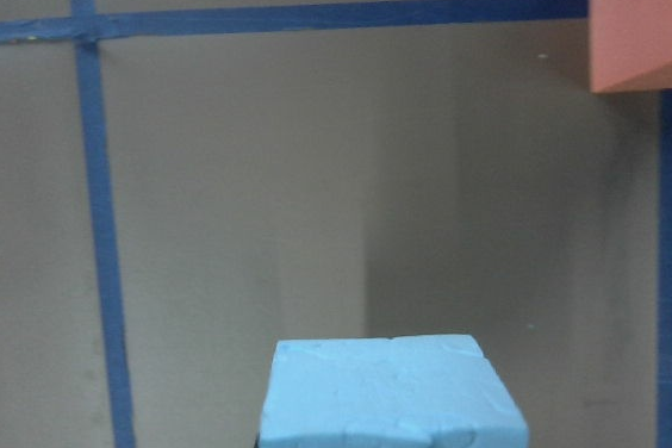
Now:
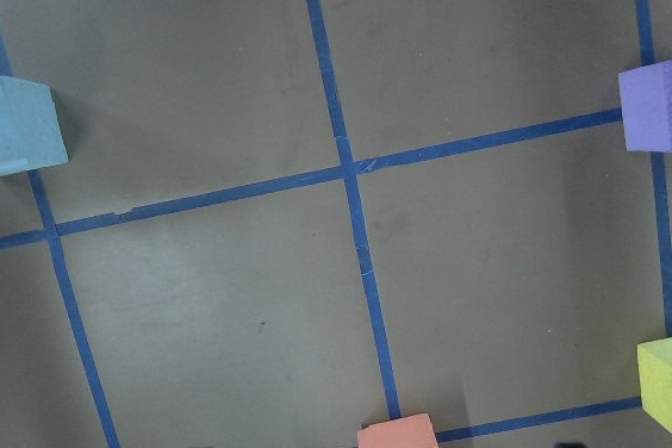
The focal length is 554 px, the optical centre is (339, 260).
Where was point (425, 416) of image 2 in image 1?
out of view
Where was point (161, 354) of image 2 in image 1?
out of view
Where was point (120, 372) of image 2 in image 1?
out of view
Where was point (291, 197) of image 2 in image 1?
out of view
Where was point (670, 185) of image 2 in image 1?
out of view
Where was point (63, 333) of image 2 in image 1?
out of view
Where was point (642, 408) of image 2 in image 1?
out of view
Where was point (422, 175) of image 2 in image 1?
out of view
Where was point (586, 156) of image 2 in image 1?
out of view
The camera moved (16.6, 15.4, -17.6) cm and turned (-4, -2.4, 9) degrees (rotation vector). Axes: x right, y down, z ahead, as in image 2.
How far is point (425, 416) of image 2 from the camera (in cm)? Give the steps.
Same point in image 1: out of view, so can't triangulate
Depth by eye ≈ 45.9 cm
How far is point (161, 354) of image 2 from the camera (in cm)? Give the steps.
Same point in image 1: out of view, so can't triangulate
Depth by eye ≈ 45.9 cm
